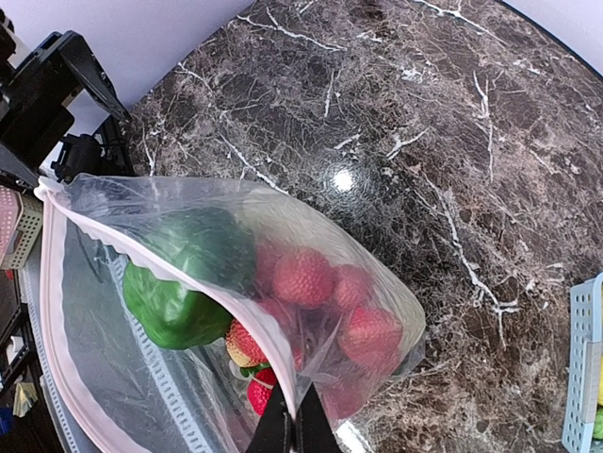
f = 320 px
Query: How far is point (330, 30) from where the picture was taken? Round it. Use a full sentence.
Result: The camera depth at point (330, 30) is 48cm.
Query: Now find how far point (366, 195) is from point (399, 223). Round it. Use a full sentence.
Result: The Euclidean distance from point (399, 223) to point (366, 195) measures 5cm.
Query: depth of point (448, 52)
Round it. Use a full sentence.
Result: From the lens, point (448, 52) is about 39cm away.
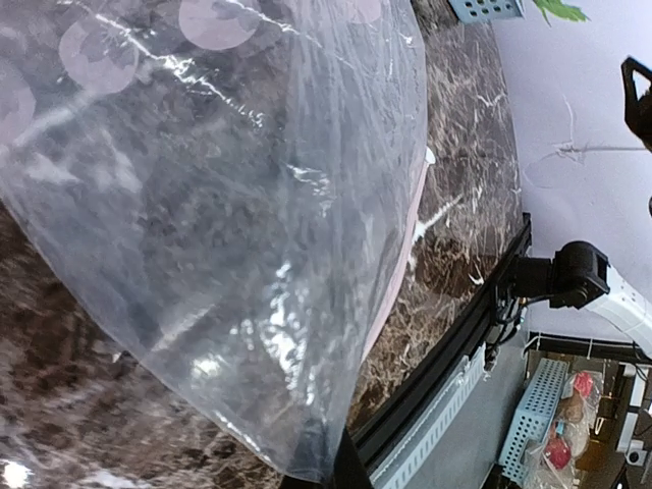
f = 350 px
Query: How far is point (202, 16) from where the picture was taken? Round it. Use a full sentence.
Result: The camera depth at point (202, 16) is 13cm.
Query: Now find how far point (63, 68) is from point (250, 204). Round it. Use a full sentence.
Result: The Euclidean distance from point (250, 204) to point (63, 68) measures 10cm.
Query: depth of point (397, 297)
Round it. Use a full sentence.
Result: From the lens, point (397, 297) is about 24cm away.
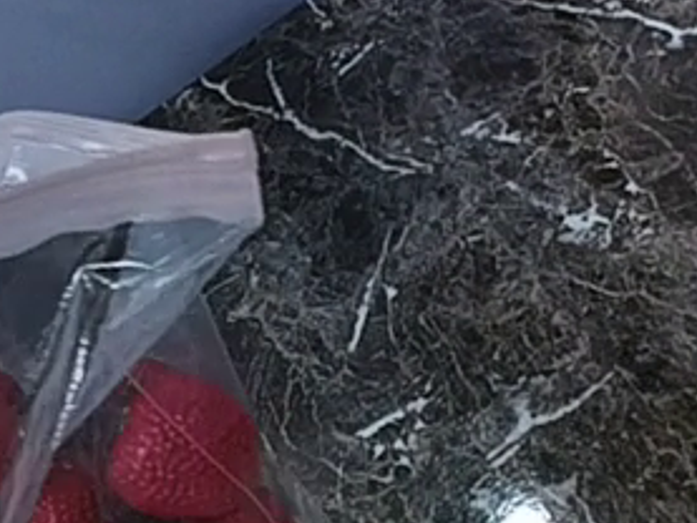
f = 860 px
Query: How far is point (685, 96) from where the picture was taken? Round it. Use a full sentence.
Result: The camera depth at point (685, 96) is 48cm.
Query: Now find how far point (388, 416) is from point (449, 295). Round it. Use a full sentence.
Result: The Euclidean distance from point (449, 295) to point (388, 416) measures 8cm.
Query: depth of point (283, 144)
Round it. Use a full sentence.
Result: From the lens, point (283, 144) is about 62cm away.
